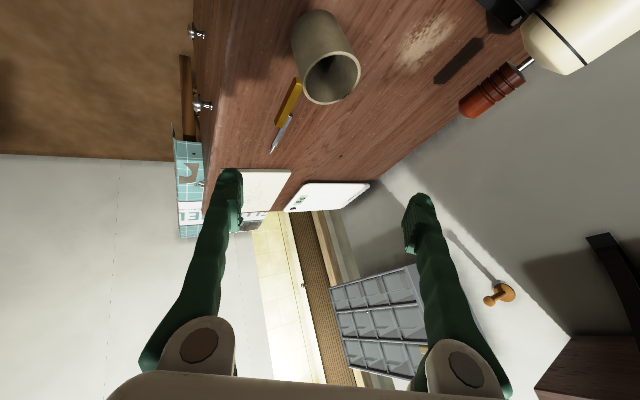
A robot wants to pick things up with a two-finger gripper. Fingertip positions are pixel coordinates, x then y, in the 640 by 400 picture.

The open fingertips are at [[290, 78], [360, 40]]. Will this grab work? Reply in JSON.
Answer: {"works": true}

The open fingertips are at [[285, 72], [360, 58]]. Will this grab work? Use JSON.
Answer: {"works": true}

